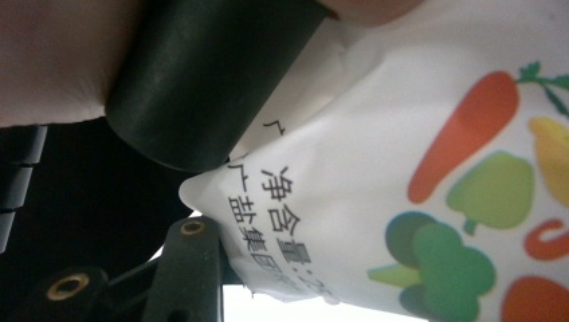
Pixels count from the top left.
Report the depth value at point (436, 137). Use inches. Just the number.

2.1

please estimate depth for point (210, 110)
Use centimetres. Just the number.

7.5

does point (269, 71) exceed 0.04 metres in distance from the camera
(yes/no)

Yes.

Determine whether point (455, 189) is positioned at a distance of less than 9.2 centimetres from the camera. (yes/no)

Yes.

